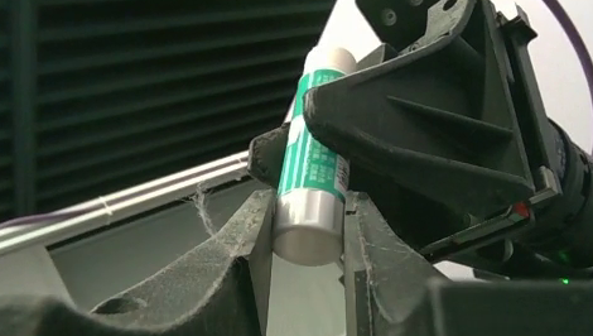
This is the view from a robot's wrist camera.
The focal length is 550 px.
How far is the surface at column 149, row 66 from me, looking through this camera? 2.98 m.
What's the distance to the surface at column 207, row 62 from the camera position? 3.14 m.
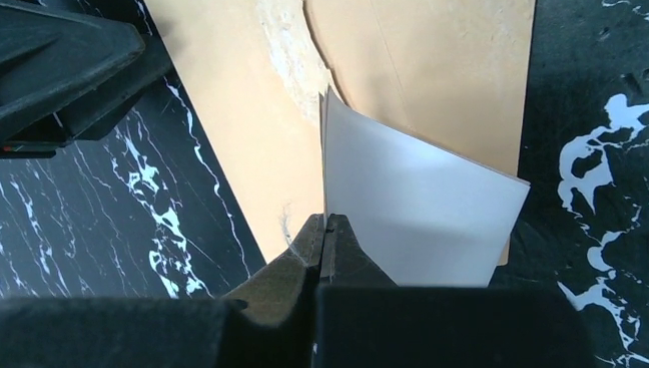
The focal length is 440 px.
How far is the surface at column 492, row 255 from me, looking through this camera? 0.17 m.
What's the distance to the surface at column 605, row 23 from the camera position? 0.12 m.
